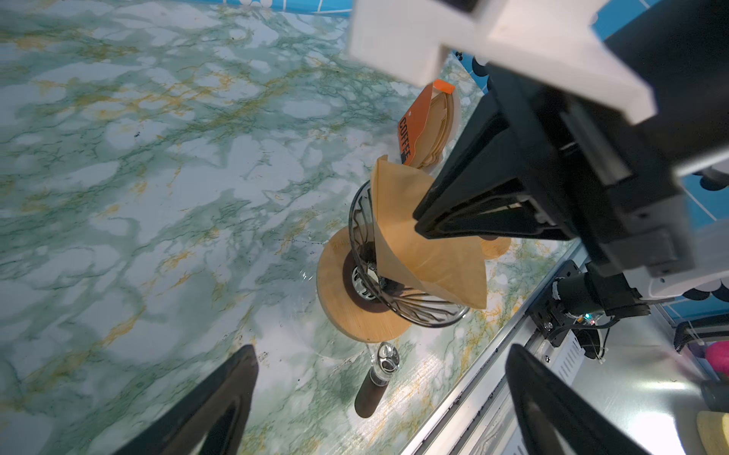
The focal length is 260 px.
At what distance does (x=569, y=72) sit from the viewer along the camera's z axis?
6.9 cm

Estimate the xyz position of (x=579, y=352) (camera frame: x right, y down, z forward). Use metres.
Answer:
(0.351, 0.235, 0.450)

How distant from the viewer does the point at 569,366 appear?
0.426 metres

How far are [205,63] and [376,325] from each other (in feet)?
1.473

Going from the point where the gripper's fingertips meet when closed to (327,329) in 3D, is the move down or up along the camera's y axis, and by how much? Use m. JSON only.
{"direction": "down", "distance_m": 0.083}

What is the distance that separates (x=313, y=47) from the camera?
0.523 metres

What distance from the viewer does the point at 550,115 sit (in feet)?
0.307

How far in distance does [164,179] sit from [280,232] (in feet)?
0.475

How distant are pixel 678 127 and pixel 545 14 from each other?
5.3 cm

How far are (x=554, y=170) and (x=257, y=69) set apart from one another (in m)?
0.493

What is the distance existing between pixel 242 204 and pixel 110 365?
0.591 ft

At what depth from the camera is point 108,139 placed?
11.73 inches

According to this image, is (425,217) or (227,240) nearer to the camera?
(425,217)

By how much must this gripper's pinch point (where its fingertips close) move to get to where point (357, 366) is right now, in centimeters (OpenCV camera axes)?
(-2.5, 12.2, 20.6)

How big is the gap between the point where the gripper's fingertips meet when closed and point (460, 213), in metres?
0.074

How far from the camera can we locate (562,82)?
71 millimetres

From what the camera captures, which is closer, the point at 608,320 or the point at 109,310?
the point at 109,310

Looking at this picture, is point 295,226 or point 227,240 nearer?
point 227,240

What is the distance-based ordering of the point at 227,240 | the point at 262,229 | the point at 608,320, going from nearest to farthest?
the point at 227,240 → the point at 262,229 → the point at 608,320

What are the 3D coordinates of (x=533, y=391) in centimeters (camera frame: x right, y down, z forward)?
(4.7, 5.3, 7.9)

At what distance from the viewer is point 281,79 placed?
1.476 feet

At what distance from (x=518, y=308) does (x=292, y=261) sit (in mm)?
381

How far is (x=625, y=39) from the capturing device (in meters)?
0.086

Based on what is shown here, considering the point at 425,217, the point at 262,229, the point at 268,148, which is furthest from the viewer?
the point at 268,148

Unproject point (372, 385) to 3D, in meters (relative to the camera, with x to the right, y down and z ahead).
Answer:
(-0.007, 0.145, 0.225)

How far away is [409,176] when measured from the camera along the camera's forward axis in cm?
18.8

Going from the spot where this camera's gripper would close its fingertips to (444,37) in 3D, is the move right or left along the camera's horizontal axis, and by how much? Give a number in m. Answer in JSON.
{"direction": "right", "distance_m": 0.018}
